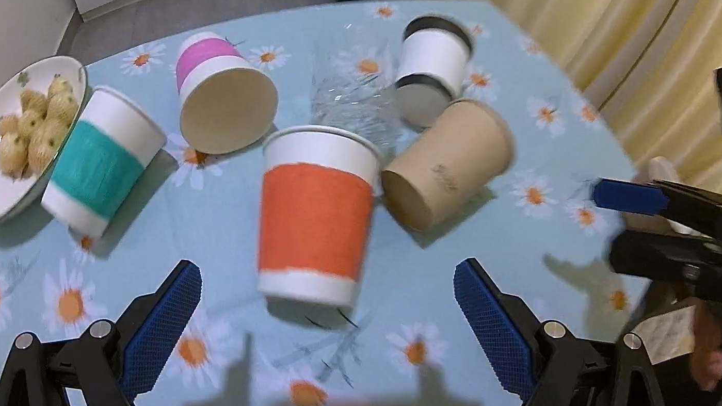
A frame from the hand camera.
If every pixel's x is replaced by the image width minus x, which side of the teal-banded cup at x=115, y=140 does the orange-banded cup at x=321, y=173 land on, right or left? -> left
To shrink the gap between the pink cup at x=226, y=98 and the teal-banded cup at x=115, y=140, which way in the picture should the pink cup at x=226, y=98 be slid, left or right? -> left
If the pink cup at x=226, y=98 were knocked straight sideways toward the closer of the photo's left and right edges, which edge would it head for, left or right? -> left
